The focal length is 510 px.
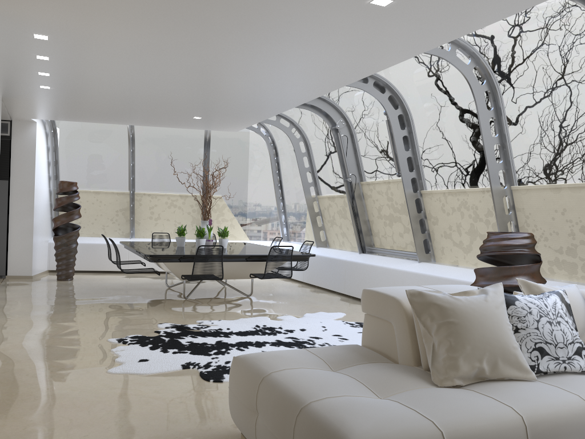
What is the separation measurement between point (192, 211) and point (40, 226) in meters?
3.02

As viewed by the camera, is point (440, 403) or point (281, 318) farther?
point (281, 318)

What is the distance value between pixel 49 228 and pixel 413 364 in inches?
372

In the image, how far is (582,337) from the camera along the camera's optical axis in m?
3.10

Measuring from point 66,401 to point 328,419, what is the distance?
7.22ft

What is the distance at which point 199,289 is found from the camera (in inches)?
345

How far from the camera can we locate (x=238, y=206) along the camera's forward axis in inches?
449

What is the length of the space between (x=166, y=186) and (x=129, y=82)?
488 centimetres

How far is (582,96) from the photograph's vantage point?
187 inches

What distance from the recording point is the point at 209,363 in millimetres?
4398

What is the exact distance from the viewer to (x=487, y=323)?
269 cm

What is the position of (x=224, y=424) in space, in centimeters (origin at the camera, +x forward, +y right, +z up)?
(316, -42, -128)

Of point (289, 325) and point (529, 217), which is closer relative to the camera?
point (529, 217)

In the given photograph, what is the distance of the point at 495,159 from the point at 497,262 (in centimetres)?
121

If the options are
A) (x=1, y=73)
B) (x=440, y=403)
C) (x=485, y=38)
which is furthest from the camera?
(x=1, y=73)

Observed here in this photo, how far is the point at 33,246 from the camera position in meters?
9.44

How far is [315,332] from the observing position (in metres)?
5.71

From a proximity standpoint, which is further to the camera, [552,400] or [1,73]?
[1,73]

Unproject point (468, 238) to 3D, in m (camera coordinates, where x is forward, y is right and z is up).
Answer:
(6.50, 2.25, -0.24)

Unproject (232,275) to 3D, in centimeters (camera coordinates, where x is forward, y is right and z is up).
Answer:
(769, -91, -85)

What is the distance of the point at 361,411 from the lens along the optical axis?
2.15 meters

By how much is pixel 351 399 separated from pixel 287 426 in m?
0.32

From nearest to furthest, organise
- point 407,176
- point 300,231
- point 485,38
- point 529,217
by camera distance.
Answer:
point 485,38, point 529,217, point 407,176, point 300,231
